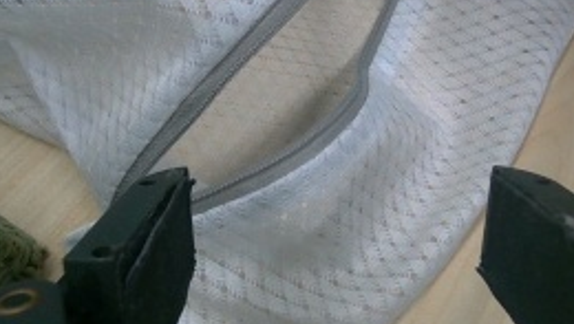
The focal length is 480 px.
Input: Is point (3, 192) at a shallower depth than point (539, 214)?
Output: no
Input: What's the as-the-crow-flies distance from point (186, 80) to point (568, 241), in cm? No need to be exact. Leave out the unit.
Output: 11
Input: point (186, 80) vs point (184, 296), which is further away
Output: point (186, 80)
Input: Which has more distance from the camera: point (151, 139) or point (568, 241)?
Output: point (151, 139)
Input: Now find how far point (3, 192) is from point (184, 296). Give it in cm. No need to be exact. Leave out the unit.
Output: 11
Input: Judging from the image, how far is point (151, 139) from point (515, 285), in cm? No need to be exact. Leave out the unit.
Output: 11
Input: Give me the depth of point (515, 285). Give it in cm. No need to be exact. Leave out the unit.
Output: 9
